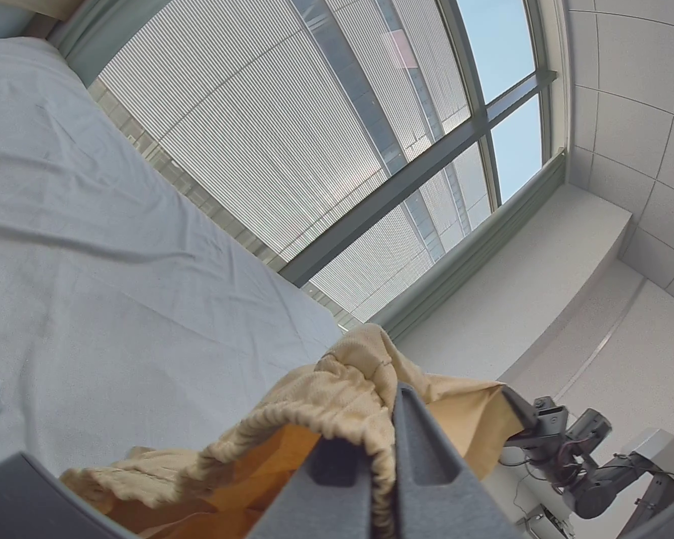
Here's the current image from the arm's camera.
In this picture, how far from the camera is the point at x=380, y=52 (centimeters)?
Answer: It's about 104.2 centimeters away.
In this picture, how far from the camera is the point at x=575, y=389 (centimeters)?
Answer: It's about 165.9 centimeters away.
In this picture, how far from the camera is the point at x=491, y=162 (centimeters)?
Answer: It's about 163.3 centimeters away.
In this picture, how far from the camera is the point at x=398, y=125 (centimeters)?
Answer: It's about 132.3 centimeters away.
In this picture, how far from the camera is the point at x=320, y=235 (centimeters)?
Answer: It's about 156.2 centimeters away.
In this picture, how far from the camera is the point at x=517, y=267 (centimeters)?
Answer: It's about 190.3 centimeters away.
